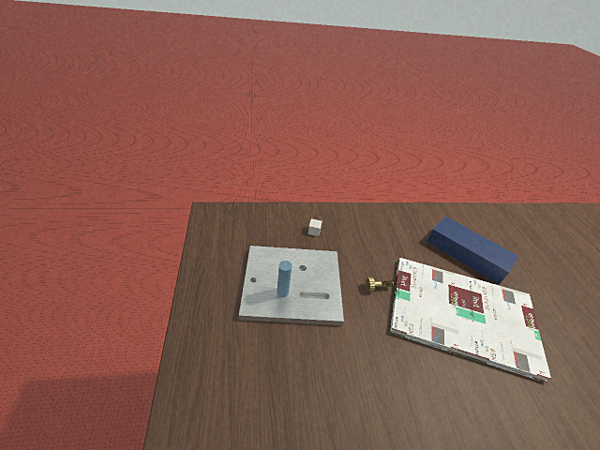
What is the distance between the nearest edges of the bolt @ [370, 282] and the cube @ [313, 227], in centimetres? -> ~11 centimeters.
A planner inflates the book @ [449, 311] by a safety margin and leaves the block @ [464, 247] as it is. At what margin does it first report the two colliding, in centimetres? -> ~1 centimeter.
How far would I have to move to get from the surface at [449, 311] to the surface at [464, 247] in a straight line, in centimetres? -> ~12 centimeters.
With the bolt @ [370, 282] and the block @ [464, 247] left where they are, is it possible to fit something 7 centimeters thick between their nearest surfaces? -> Yes.
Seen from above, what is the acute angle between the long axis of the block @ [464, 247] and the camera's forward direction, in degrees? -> ~52°.
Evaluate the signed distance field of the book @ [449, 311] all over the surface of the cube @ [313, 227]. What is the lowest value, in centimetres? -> ~13 centimeters.
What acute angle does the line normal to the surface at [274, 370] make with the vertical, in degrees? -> ~0°.
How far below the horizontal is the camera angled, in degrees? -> ~43°.
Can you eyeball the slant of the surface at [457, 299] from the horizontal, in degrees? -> ~0°.
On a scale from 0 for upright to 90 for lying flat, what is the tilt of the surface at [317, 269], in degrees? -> ~90°.
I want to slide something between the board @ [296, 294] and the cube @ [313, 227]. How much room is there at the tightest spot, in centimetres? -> ~4 centimeters.
